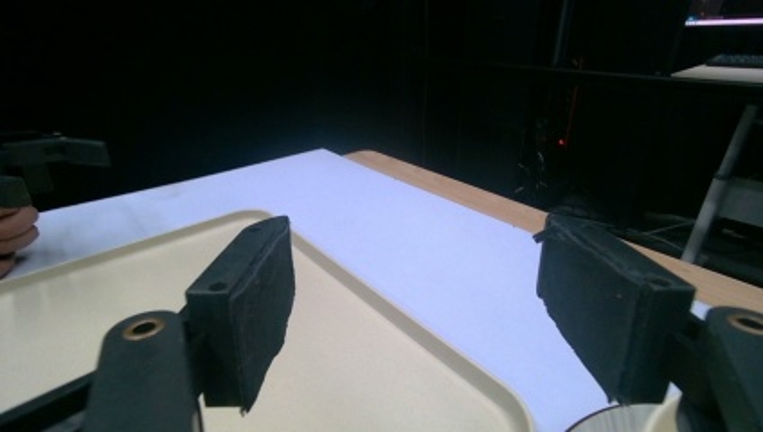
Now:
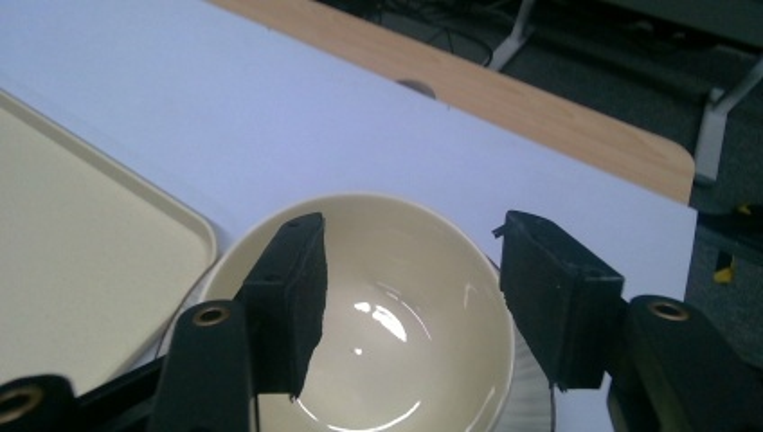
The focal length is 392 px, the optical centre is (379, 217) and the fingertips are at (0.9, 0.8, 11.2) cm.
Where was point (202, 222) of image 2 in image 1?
[516, 398]
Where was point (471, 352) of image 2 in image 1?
out of view
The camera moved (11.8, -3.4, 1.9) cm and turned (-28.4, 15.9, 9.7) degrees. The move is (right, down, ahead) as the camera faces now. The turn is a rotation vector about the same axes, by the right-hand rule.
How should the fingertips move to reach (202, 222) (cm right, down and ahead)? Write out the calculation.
Same point in image 1: (516, 398)
Lens distortion: small
With the camera's turn undone = (516, 398) rotated by (28.4, -15.9, -9.7) degrees = (404, 175)
Shift in x = 404 - 202 = 202 px
Pixels from centre = 404 - 379 = 25 px
Depth = (focal length × move right - pixels from centre × move ahead) / shift = (392 × 11.8 - 25 × 1.9) / 202 = (4625.6 - 47.5) / 202 = 4578.1 / 202 = 22.7 cm
Right of the camera = (x - centre x) × depth / focal length = (202 - 379) × 22.7 / 392 = -10.2 cm
Down from the camera = (y - centre y) × depth / focal length = (222 - 217) × 22.7 / 392 = 0.3 cm
From the fingertips = (right, down, depth) - fingertips = (-10.2, 0.3, 22.7) - (0.9, 0.8, 11.2) = (-11.1, -0.5, 11.5) cm
Would the fingertips close on that exact spot? no
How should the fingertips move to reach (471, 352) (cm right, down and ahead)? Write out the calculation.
Same point in image 1: out of view, so can't triangulate
Estimated depth ≈ 17.8 cm
Right of the camera = (x - centre x) × depth / focal length = (471 - 379) × 17.8 / 392 = 4.2 cm
Down from the camera = (y - centre y) × depth / focal length = (352 - 217) × 17.8 / 392 = 6.1 cm
From the fingertips = (right, down, depth) - fingertips = (4.2, 6.1, 17.8) - (0.9, 0.8, 11.2) = (3.3, 5.3, 6.6) cm
Would the fingertips close on that exact spot? no
